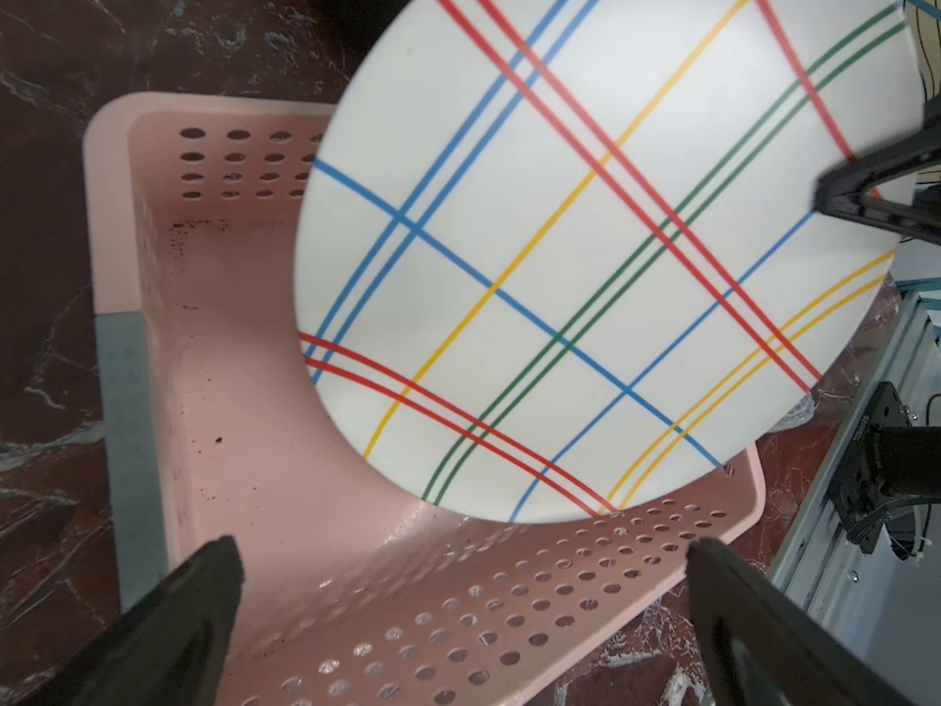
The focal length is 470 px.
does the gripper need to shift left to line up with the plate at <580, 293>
No
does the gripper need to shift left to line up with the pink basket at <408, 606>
Yes
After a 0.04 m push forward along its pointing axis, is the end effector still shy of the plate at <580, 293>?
Yes
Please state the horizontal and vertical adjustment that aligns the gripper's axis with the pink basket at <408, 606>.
Left by 2.5 cm / down by 13.8 cm
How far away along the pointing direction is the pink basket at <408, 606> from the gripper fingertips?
Roughly 7.4 cm
